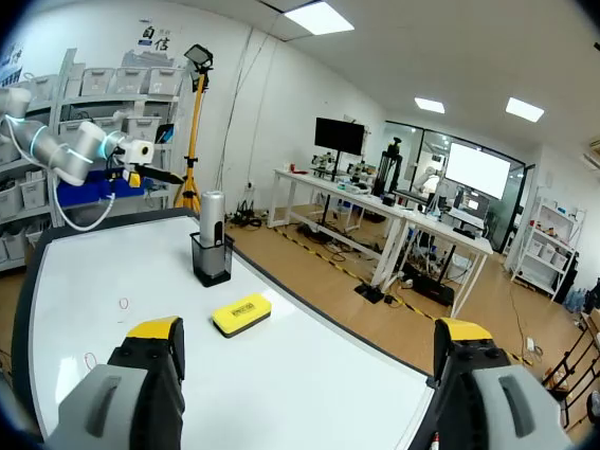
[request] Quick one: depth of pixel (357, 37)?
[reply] Looks like 203 cm.
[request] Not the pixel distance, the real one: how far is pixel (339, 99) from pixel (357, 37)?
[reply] About 169 cm apart.
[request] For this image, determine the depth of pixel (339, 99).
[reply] Looks like 371 cm.
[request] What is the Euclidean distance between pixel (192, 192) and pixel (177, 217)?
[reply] 113 cm or so.
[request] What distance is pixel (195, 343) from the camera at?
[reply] Pixel (195, 343) sits about 30 cm away.
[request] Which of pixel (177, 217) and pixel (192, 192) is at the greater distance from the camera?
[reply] Pixel (192, 192).
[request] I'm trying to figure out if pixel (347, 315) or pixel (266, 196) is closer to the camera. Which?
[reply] Closer: pixel (347, 315)
